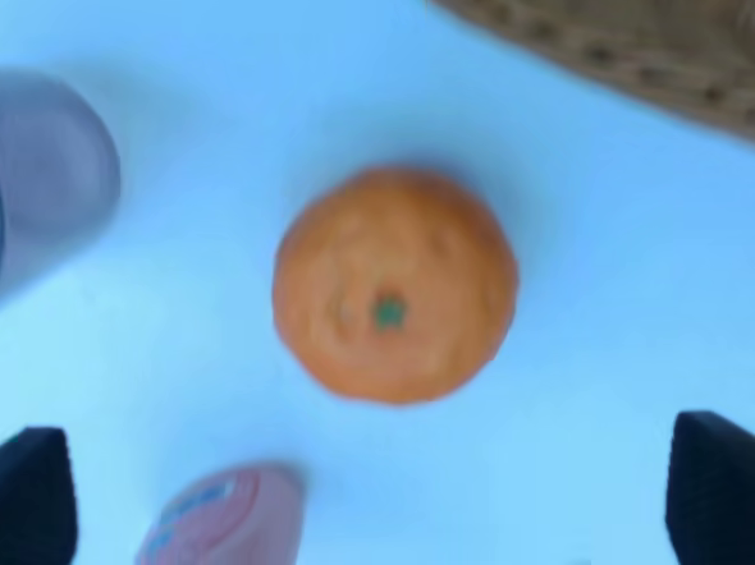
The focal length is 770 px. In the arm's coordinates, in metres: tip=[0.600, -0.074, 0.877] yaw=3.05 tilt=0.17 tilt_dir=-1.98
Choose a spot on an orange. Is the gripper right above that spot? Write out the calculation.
Orange: pixel (396, 284)
Spot straight below the gripper: (342, 303)
Error right in the picture ~ 0.014 m
Error up in the picture ~ 0.005 m
Picture right, in the arm's axes = (cos(yaw), sin(yaw)) = (cos(3.05), sin(3.05)) = (-0.996, 0.091)
Picture up, in the arm's axes = (-sin(yaw), cos(yaw)) = (-0.091, -0.996)
Move = error right * picture right + error up * picture up = 0.014 * (-0.996, 0.091) + 0.005 * (-0.091, -0.996) = (-0.014, -0.004) m
Goal = tip + move = (0.600, -0.074) + (-0.014, -0.004) = (0.586, -0.078) m
Distance to move = sqrt((-0.014)**2 + (-0.004)**2) = 0.015 m
Lined up (within 0.02 m)? 0.015 < 0.02, so yes
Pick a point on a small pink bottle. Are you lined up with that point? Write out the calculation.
Small pink bottle: pixel (224, 514)
Spot straight below the gripper: (342, 303)
Error right in the picture ~ -0.037 m
Error up in the picture ~ -0.078 m
Picture right, in the arm's axes = (cos(yaw), sin(yaw)) = (cos(3.05), sin(3.05)) = (-0.996, 0.091)
Picture up, in the arm's axes = (-sin(yaw), cos(yaw)) = (-0.091, -0.996)
Move = error right * picture right + error up * picture up = -0.037 * (-0.996, 0.091) + (-0.078) * (-0.091, -0.996) = (0.044, 0.074) m
Goal = tip + move = (0.600, -0.074) + (0.044, 0.074) = (0.644, 0.000) m
Distance to move = sqrt(0.044**2 + 0.074**2) = 0.086 m
Lined up (within 0.02 m)? 0.086 >= 0.02, so no
